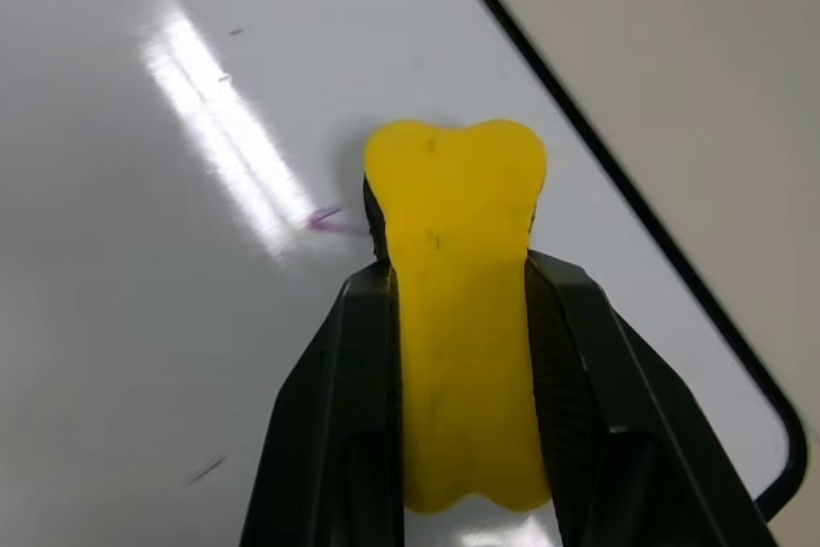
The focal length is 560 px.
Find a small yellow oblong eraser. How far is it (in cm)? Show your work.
Pixel: (456, 313)
Edges: (455, 127), (460, 498)
Size in pixels = √((460 - 455)² + (498 - 127)²) = 371 px
Physical size ≈ 5.9 cm
Distance = focal length · physical size / size in pixels = 560 · 5.9 / 371 = 8.9 cm
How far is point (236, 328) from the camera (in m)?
0.099
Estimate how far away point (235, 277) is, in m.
0.101
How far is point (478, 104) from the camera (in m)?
0.112
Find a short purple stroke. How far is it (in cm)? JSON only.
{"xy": [327, 216], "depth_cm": 10.7}
